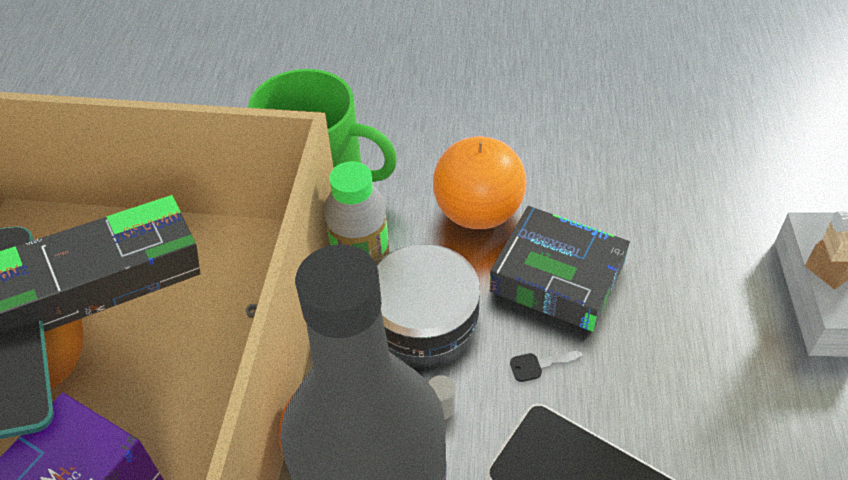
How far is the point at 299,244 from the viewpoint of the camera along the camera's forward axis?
23.15 inches

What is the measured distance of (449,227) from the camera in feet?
2.355

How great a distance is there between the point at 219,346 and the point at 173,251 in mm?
104

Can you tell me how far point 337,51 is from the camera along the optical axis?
868 millimetres

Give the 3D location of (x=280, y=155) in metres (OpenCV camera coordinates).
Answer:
(-0.110, -0.065, 0.664)

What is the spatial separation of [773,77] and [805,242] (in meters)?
0.238

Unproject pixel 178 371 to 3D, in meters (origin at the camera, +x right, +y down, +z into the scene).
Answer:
(-0.179, 0.096, 0.634)

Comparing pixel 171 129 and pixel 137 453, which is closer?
pixel 137 453

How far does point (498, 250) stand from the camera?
2.300ft

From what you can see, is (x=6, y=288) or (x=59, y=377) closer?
(x=6, y=288)

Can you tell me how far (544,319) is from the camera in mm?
658

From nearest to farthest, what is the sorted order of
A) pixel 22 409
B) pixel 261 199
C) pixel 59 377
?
pixel 22 409
pixel 59 377
pixel 261 199

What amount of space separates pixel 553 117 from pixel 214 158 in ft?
1.023

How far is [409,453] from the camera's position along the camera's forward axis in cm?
37.3

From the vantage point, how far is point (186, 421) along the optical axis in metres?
0.608

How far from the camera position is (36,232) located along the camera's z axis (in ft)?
2.371

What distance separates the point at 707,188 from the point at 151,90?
52.4 cm
